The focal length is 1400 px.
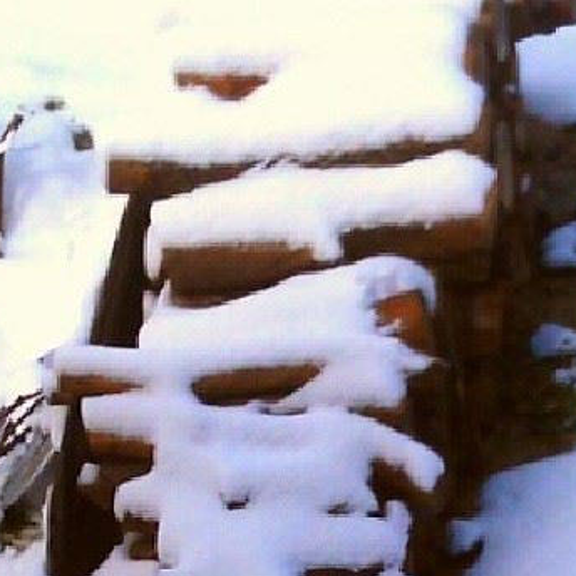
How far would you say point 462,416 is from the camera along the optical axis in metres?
3.26

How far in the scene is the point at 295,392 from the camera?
2946 mm

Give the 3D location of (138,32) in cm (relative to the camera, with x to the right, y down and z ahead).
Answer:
(-58, -99, 555)

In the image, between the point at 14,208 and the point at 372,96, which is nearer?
the point at 372,96

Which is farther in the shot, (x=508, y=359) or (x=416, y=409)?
(x=508, y=359)

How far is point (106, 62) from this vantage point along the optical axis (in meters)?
5.34

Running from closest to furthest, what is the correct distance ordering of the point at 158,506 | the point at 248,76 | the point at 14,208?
the point at 158,506, the point at 248,76, the point at 14,208

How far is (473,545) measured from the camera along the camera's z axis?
3.06m

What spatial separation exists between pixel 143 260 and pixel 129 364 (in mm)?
750

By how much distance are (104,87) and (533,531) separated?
2.70m

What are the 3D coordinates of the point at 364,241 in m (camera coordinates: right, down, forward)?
(0.17, -0.10, 3.13)

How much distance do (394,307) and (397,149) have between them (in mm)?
401

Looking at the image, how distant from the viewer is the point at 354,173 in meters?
3.17

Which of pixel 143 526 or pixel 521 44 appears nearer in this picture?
pixel 143 526

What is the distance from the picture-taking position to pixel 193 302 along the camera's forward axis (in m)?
3.22

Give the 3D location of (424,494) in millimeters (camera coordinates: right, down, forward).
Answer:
(277, 420, 2807)

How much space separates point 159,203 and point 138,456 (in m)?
0.64

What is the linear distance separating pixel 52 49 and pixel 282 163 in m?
2.42

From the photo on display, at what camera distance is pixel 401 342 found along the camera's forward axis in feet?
9.64

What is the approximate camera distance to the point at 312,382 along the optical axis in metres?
2.92

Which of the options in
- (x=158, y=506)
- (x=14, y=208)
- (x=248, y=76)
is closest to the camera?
(x=158, y=506)

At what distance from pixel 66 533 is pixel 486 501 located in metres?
0.97

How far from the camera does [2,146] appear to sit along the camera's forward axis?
4555 mm
